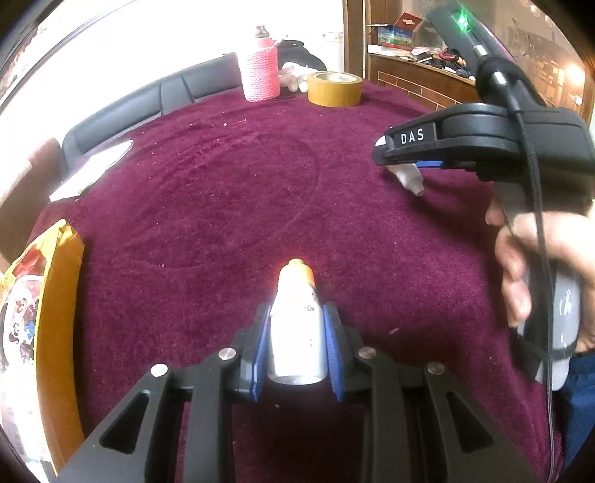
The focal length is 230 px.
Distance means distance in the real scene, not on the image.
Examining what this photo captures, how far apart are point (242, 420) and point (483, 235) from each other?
226mm

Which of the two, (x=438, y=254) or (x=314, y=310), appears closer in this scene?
(x=314, y=310)

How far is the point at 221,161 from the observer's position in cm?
24.1

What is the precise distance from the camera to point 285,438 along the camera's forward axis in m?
0.08

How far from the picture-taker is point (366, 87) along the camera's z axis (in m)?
0.42

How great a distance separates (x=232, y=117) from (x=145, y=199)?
225 mm

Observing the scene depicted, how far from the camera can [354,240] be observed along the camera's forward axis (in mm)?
158

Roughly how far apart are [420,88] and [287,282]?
1.15 meters

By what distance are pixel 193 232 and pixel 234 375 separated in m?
0.14

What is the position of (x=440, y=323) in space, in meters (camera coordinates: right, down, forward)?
(0.087, 0.044, 0.114)

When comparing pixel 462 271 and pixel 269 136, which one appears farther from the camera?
pixel 269 136

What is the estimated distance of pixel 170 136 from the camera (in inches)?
12.84

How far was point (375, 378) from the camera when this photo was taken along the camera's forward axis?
62mm

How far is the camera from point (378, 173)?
0.21 metres

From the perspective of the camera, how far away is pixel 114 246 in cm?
17.2

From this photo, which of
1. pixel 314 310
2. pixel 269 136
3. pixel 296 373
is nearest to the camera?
pixel 296 373

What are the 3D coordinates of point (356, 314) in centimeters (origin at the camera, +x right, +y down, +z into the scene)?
(3.4, 3.7, 12.4)

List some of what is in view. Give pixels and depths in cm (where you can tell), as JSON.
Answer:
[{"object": "yellow snack bag", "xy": [45, 334]}, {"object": "maroon tablecloth", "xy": [230, 194], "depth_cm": 20.0}, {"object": "white bottle", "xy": [407, 177], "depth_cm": 17.3}, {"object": "orange cap", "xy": [298, 272], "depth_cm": 12.5}]
